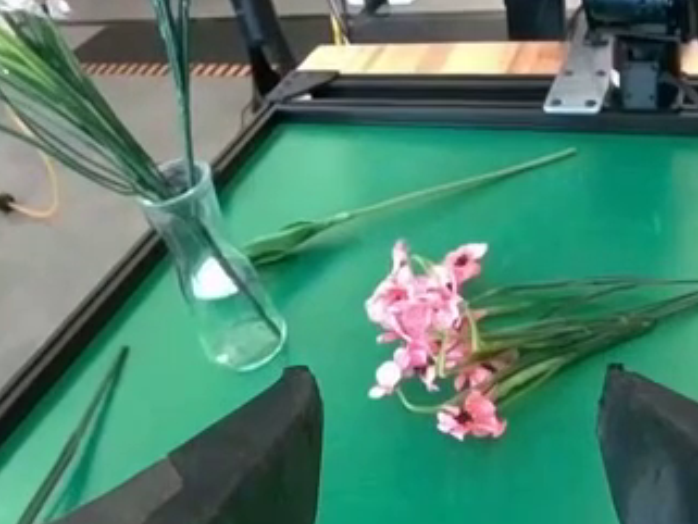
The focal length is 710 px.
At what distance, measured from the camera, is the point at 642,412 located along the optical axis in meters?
0.087

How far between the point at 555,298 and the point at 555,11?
0.538 m

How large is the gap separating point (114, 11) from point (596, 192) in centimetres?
378.8

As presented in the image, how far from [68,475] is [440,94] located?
474 millimetres

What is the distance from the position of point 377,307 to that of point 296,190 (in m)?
0.237

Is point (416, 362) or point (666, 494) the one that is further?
point (416, 362)

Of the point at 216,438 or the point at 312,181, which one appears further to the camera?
the point at 312,181

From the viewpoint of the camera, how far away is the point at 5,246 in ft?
7.730

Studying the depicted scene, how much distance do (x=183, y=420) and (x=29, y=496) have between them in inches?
4.01

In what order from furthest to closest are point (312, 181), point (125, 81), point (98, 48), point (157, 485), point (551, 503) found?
point (98, 48) → point (125, 81) → point (312, 181) → point (551, 503) → point (157, 485)

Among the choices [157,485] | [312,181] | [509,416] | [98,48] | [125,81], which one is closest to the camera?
[157,485]

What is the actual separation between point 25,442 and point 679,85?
0.564 m

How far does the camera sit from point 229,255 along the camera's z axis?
455 mm

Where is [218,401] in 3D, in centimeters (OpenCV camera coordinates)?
(-8.6, 9.3, 47.3)

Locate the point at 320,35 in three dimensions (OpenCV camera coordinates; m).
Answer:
(-0.113, -0.951, 2.998)

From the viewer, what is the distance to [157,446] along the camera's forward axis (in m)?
0.457

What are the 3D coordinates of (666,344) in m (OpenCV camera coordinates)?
(0.195, 0.051, 0.417)

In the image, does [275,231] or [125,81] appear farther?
[125,81]

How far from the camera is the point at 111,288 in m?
0.574

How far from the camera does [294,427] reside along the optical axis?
0.280 feet

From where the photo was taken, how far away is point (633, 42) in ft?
1.852

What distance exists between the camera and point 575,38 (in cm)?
69.6

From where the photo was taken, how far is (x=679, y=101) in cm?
57.5
